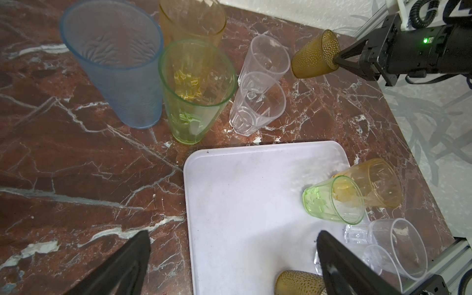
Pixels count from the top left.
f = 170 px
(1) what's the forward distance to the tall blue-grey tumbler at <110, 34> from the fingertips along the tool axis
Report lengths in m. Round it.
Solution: 0.16 m
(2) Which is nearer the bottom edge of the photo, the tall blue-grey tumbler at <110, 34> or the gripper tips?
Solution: the gripper tips
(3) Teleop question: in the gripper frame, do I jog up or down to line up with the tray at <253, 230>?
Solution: down
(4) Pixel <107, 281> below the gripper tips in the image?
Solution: yes
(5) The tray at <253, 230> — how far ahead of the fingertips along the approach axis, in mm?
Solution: 128 mm
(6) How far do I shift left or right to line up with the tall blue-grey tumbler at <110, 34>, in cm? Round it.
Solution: 14 cm left
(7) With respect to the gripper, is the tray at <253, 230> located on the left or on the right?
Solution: right
